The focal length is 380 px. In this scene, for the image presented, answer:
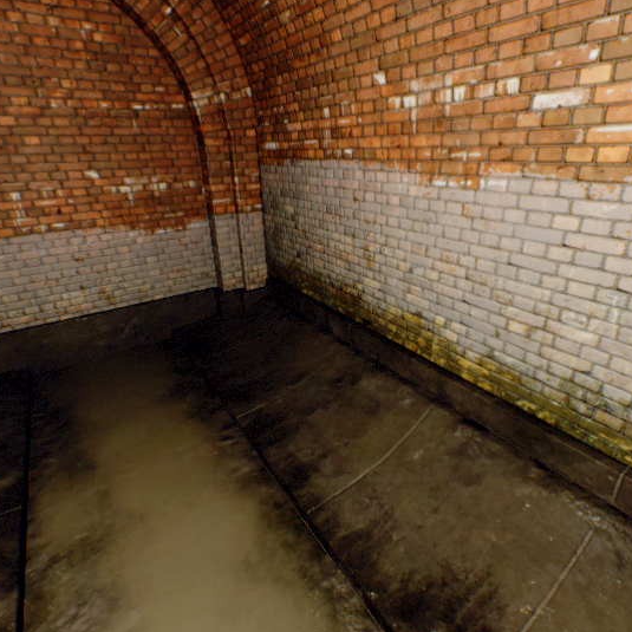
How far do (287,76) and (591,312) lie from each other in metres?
3.55

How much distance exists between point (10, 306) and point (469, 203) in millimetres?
4964

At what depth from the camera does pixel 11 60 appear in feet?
12.2

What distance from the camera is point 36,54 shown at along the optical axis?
3803mm

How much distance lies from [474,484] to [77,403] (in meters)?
3.96

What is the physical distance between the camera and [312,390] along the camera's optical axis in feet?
12.6

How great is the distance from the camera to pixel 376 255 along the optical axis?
359 cm

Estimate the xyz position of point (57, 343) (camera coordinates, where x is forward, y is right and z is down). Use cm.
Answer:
(471, -316, 33)

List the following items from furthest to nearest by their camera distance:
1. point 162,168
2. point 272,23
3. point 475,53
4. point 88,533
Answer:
point 162,168
point 272,23
point 88,533
point 475,53

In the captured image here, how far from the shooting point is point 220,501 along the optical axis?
2952 mm

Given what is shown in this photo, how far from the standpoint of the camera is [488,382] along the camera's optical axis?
290 cm

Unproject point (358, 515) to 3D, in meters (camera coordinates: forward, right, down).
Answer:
(2.64, 0.30, 1.37)

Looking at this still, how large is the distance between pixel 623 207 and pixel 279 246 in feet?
12.9

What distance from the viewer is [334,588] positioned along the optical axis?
7.72ft

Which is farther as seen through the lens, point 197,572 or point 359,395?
point 359,395

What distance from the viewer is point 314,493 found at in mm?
2830

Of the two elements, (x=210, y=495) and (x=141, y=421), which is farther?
(x=141, y=421)

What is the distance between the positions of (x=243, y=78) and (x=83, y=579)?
499cm

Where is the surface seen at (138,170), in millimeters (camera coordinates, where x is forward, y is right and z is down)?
(4640, -2170, -1791)

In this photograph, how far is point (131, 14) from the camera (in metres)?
3.99

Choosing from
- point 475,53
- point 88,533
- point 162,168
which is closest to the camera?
point 475,53

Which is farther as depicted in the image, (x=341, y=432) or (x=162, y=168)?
(x=162, y=168)

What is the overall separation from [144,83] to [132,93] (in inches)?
7.5
